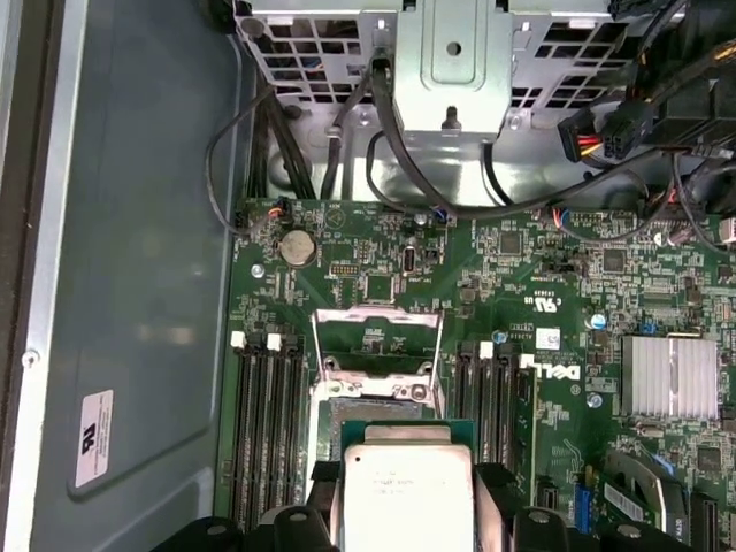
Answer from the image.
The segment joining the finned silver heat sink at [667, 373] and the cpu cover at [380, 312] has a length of 161 millimeters.
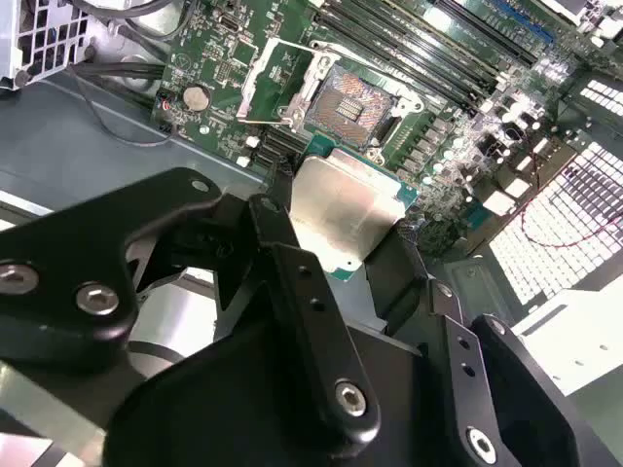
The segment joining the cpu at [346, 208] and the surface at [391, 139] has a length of 203 millimeters.
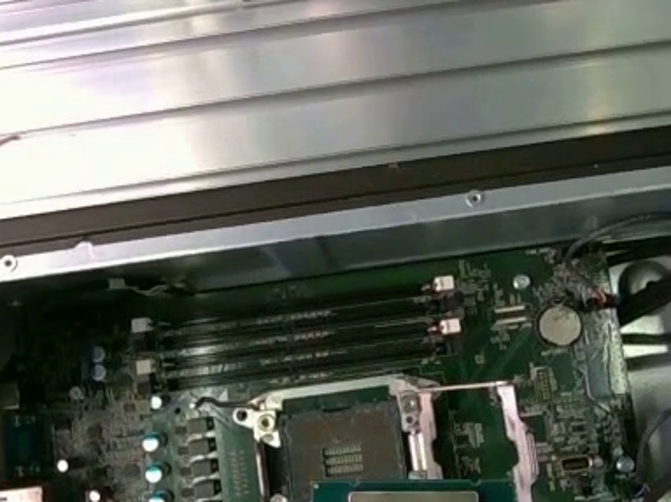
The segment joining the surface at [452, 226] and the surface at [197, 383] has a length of 153 millimeters.
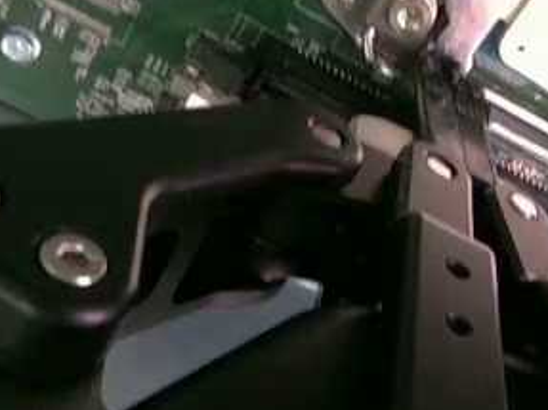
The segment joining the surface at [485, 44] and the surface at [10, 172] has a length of 93 millimeters.
